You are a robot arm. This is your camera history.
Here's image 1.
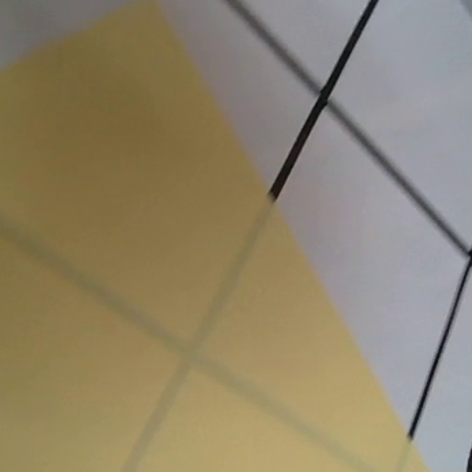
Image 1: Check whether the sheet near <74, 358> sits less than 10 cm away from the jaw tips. yep
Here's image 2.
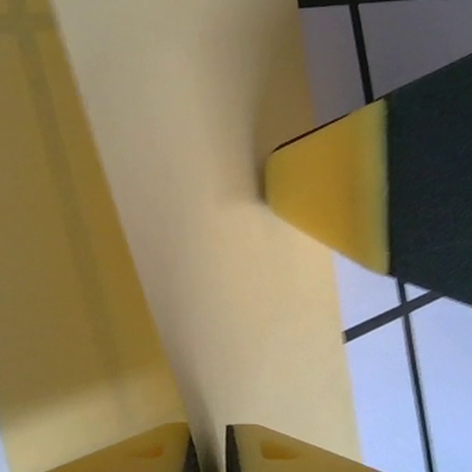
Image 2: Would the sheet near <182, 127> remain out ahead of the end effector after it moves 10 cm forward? nope
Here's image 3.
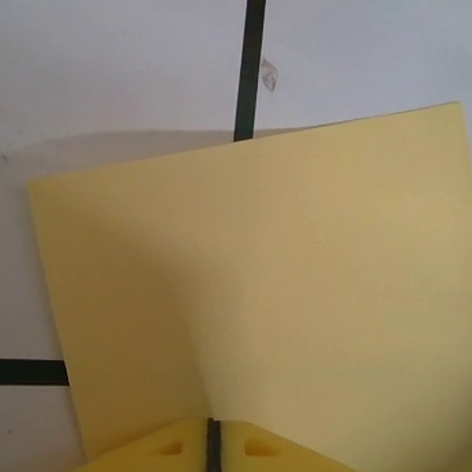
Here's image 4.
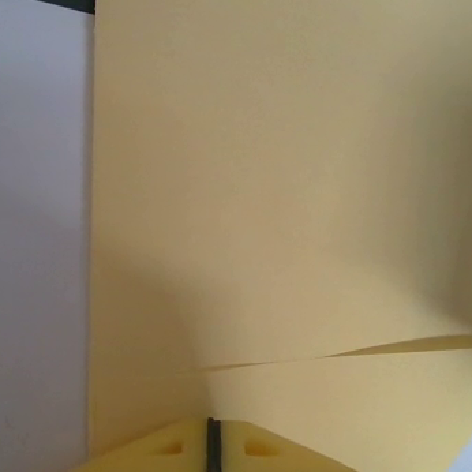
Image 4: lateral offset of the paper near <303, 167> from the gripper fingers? right: 1.7 cm
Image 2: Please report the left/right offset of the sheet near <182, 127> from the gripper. left: 0.8 cm
